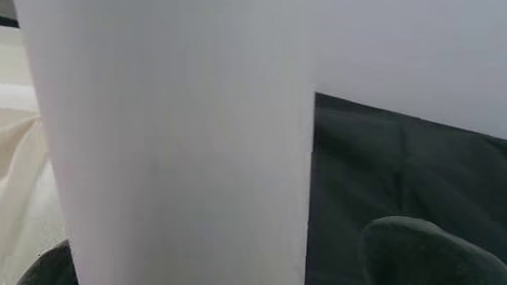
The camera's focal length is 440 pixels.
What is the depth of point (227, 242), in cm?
5.9
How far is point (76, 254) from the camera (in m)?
0.067
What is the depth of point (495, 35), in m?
0.386
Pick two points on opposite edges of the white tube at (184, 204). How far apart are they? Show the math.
True size ≈ 3.8 cm
Edge pixels: (62, 204), (307, 204)
Apparent size = 307 - 62 = 245 px
